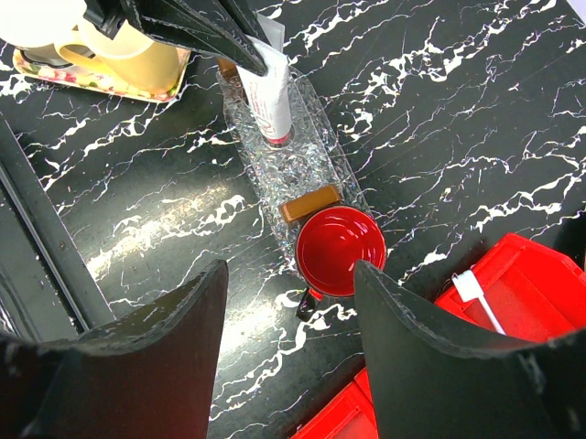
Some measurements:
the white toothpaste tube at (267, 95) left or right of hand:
left
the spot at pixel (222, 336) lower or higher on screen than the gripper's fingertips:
lower
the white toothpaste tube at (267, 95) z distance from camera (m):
0.260
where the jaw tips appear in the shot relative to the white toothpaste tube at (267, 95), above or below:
below
